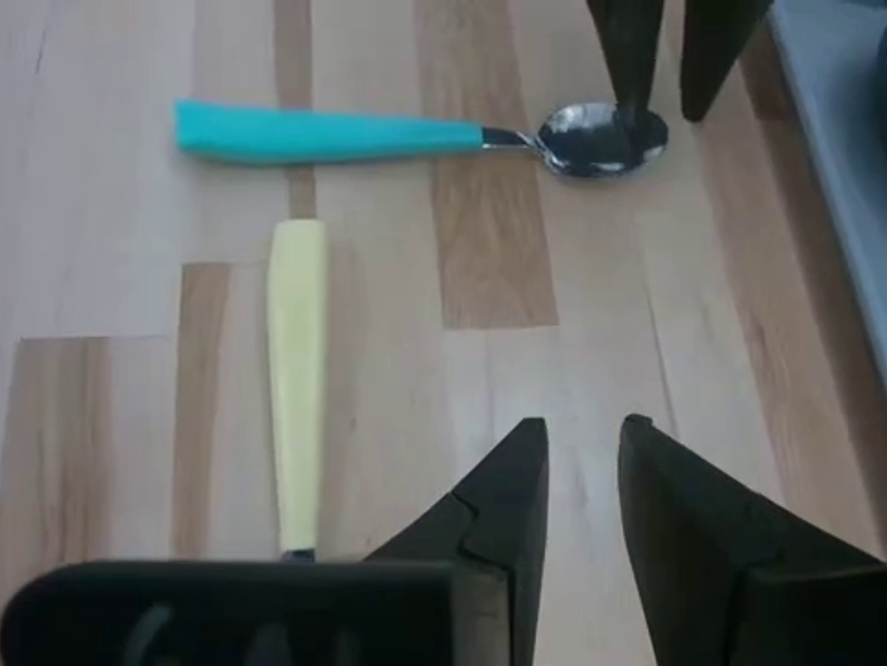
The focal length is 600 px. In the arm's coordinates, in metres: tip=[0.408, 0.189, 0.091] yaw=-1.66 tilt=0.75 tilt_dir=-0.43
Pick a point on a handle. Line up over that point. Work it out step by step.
Handle: at (246, 135)
Going straight down, the gripper lands at: (463, 488)
Gap right in the picture ≈ -0.086 m
Gap up in the picture ≈ 0.119 m
Picture right, in the arm's axes = (cos(yaw), sin(yaw)) = (cos(-1.66), sin(-1.66)) = (-0.089, -0.996)
Picture up, in the arm's axes = (-sin(yaw), cos(yaw)) = (0.996, -0.089)
Move = gap right × picture right + gap up × picture up = -0.086 × (-0.089, -0.996) + 0.119 × (0.996, -0.089) = (0.126, 0.075) m
New position = tip + move = (0.408, 0.189) + (0.126, 0.075) = (0.534, 0.264) m
Length of the move = √(0.126² + 0.075²) = 0.147 m
Lined up before the move (within 0.02 m)? 0.147 ≥ 0.02, so no
